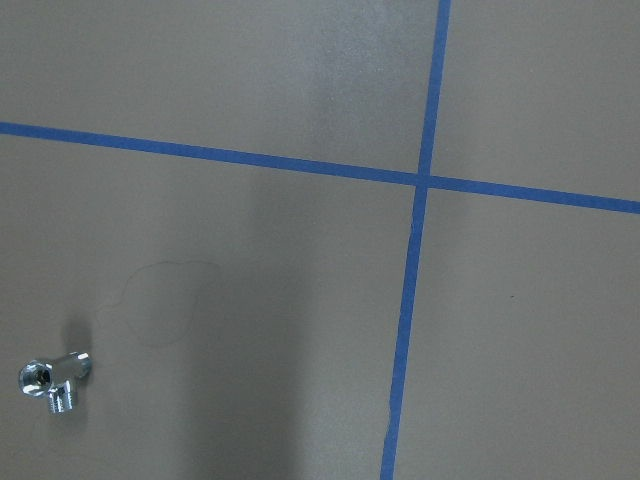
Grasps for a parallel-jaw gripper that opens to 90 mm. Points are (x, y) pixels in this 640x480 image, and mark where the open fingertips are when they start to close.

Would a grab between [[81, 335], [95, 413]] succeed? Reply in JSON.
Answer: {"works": false, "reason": "slips"}

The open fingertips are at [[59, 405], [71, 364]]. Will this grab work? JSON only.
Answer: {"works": false, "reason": "too_narrow"}

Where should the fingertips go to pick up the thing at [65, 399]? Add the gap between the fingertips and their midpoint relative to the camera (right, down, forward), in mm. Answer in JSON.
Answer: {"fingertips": [[15, 364], [98, 389]], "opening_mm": 66, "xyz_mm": [-197, 103, 343]}

